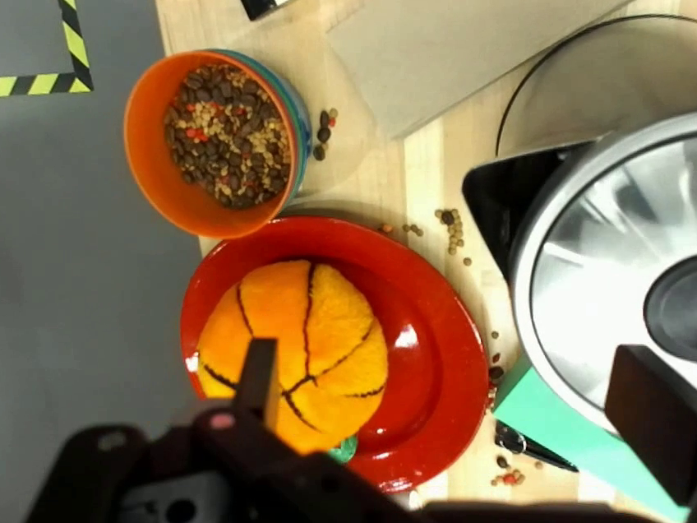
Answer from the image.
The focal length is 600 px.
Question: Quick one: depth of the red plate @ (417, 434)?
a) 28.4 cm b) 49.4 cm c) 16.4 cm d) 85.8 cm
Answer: b

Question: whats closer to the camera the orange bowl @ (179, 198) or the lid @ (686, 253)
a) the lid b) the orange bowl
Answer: a

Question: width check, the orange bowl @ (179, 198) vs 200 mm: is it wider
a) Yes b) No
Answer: b

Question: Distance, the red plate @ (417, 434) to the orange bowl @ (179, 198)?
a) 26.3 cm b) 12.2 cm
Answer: a

